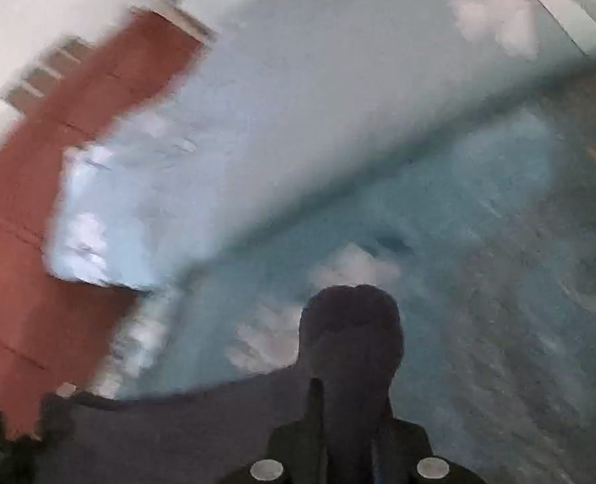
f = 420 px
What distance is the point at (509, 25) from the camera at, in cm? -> 26.7 cm.
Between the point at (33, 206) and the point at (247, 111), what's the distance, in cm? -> 68.2 cm.
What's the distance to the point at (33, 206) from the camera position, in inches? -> 39.7 in.
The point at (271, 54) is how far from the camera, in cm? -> 99.8 cm.
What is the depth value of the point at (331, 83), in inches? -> 21.1 in.
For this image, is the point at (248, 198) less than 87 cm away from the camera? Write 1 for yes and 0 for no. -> 1
